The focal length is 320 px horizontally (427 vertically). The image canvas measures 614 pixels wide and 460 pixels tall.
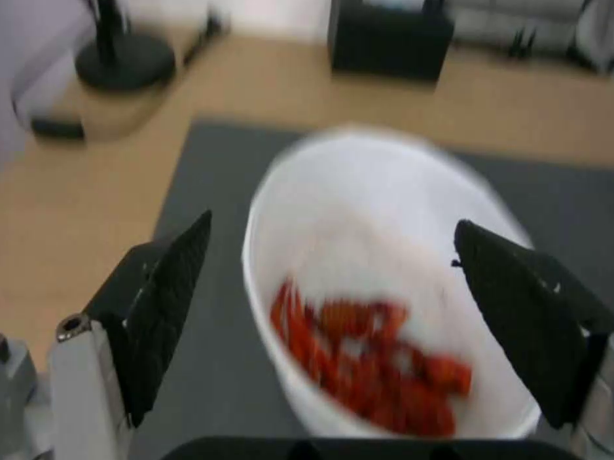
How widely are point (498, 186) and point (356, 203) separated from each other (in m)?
0.281

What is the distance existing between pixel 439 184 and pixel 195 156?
12.60 inches

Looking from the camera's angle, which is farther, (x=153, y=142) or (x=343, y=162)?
(x=153, y=142)

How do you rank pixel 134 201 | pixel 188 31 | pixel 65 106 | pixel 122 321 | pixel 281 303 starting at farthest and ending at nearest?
pixel 188 31 > pixel 65 106 > pixel 134 201 > pixel 281 303 > pixel 122 321

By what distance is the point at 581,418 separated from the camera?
7.2cm

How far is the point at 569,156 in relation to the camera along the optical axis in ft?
1.822

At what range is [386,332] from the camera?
0.300 m

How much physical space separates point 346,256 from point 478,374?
0.493 feet

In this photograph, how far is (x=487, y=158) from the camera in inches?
20.66

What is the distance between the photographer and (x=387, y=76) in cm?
61.9

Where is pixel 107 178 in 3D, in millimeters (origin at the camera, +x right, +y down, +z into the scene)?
(-256, -50, 408)

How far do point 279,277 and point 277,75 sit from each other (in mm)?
388

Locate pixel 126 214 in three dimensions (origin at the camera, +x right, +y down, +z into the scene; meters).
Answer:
(-0.214, -0.014, 0.376)

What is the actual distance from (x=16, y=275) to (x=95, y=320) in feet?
1.106

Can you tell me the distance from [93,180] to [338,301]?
33.1 cm

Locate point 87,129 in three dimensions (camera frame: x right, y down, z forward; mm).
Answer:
(-317, -109, 456)

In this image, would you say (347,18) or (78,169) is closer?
(78,169)

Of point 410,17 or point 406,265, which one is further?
point 410,17

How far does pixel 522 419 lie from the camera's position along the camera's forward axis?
19.3 centimetres

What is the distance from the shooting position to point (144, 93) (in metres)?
0.516

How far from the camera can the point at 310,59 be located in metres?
0.650

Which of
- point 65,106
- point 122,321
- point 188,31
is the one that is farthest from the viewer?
point 188,31

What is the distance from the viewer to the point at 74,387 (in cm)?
6.4
